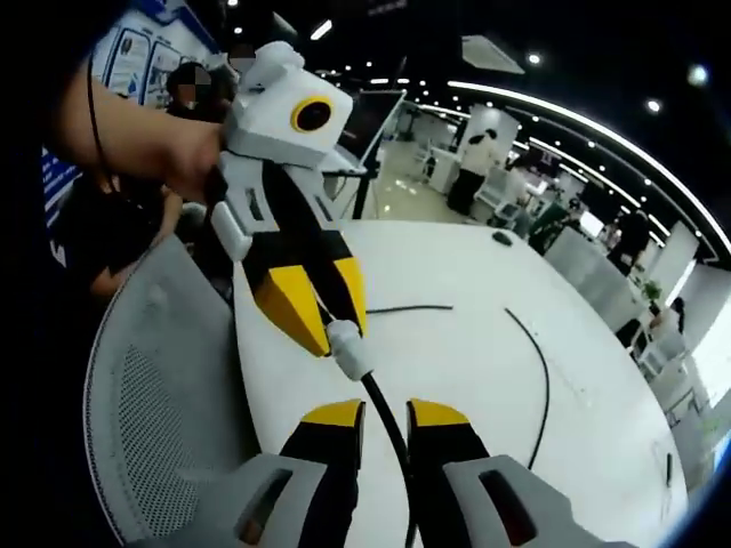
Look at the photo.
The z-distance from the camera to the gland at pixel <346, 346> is 11.4 centimeters.
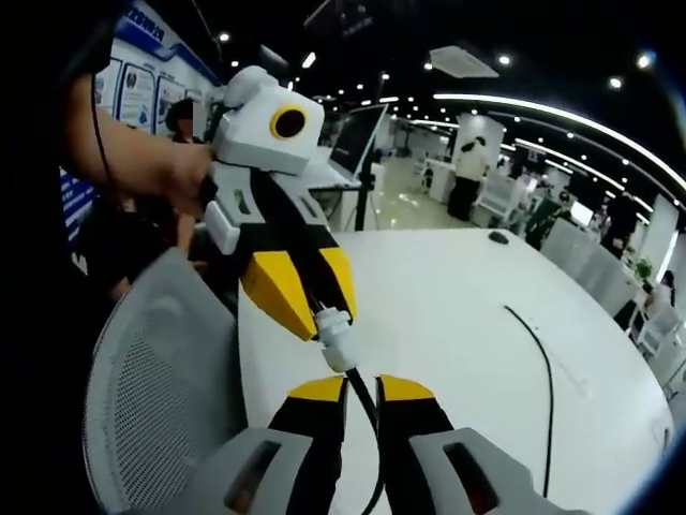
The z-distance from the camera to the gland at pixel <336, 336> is 10.6 centimeters.
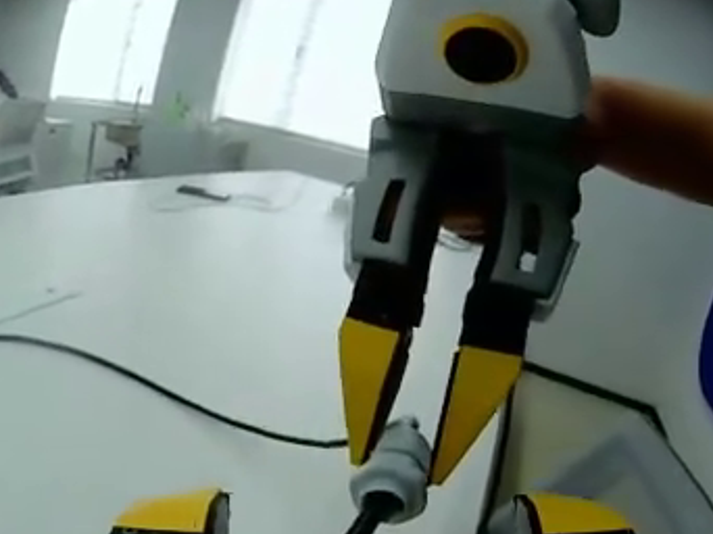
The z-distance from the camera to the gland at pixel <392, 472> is 12.2 centimeters.
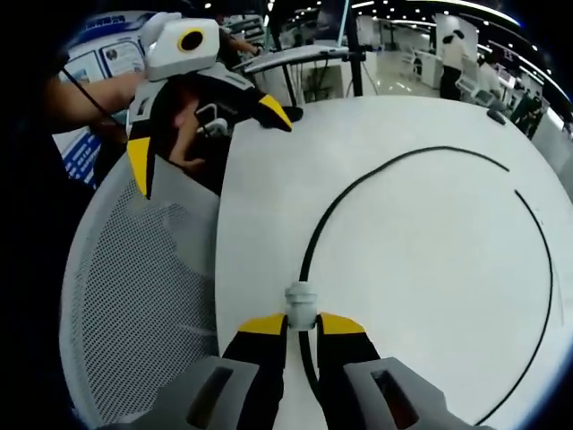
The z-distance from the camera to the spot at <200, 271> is 21.6 centimeters.
